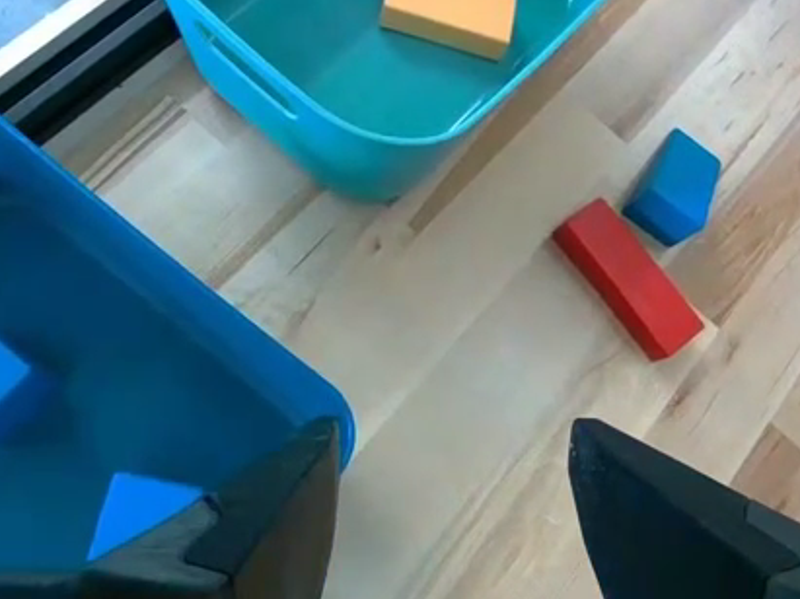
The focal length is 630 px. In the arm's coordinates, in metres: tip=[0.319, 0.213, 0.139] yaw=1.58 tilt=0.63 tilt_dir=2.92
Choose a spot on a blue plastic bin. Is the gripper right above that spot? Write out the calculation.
Blue plastic bin: pixel (74, 238)
Spot straight below the gripper: (376, 484)
Offset right in the image: about -0.122 m
Offset up in the image: about 0.094 m
Image right, in the arm's axes = (cos(yaw), sin(yaw)) = (cos(1.58), sin(1.58)) = (-0.009, 1.000)
Image up, in the arm's axes = (-sin(yaw), cos(yaw)) = (-1.000, -0.009)
Move = offset right * image right + offset up * image up = -0.122 * (-0.009, 1.000) + 0.094 * (-1.000, -0.009) = (-0.093, -0.123) m
New position = tip + move = (0.319, 0.213) + (-0.093, -0.123) = (0.226, 0.090) m
Length of the move = sqrt((-0.093)^2 + (-0.123)^2) = 0.154 m
Lined up (within 0.02 m)? 0.154 >= 0.02, so no
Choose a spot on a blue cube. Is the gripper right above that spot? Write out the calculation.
Blue cube: pixel (678, 185)
Spot straight below the gripper: (376, 484)
Offset right in the image: about 0.135 m
Offset up in the image: about 0.133 m
Image right, in the arm's axes = (cos(yaw), sin(yaw)) = (cos(1.58), sin(1.58)) = (-0.009, 1.000)
Image up, in the arm's axes = (-sin(yaw), cos(yaw)) = (-1.000, -0.009)
Move = offset right * image right + offset up * image up = 0.135 * (-0.009, 1.000) + 0.133 * (-1.000, -0.009) = (-0.134, 0.134) m
New position = tip + move = (0.319, 0.213) + (-0.134, 0.134) = (0.185, 0.347) m
Length of the move = sqrt((-0.134)^2 + 0.134^2) = 0.190 m
Lined up (within 0.02 m)? 0.190 >= 0.02, so no
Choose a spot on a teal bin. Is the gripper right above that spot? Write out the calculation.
Teal bin: pixel (347, 129)
Spot straight below the gripper: (376, 484)
Offset right in the image: about -0.019 m
Offset up in the image: about 0.106 m
Image right, in the arm's axes = (cos(yaw), sin(yaw)) = (cos(1.58), sin(1.58)) = (-0.009, 1.000)
Image up, in the arm's axes = (-sin(yaw), cos(yaw)) = (-1.000, -0.009)
Move = offset right * image right + offset up * image up = -0.019 * (-0.009, 1.000) + 0.106 * (-1.000, -0.009) = (-0.106, -0.020) m
New position = tip + move = (0.319, 0.213) + (-0.106, -0.020) = (0.213, 0.193) m
Length of the move = sqrt((-0.106)^2 + (-0.020)^2) = 0.108 m
Lined up (within 0.02 m)? 0.108 >= 0.02, so no
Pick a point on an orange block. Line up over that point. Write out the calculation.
Orange block: pixel (450, 14)
Spot straight below the gripper: (376, 484)
Offset right in the image: about 0.029 m
Offset up in the image: about 0.209 m
Image right, in the arm's axes = (cos(yaw), sin(yaw)) = (cos(1.58), sin(1.58)) = (-0.009, 1.000)
Image up, in the arm's axes = (-sin(yaw), cos(yaw)) = (-1.000, -0.009)
Move = offset right * image right + offset up * image up = 0.029 * (-0.009, 1.000) + 0.209 * (-1.000, -0.009) = (-0.209, 0.027) m
New position = tip + move = (0.319, 0.213) + (-0.209, 0.027) = (0.110, 0.240) m
Length of the move = sqrt((-0.209)^2 + 0.027^2) = 0.211 m
Lined up already (within 0.02 m)? 0.211 >= 0.02, so no
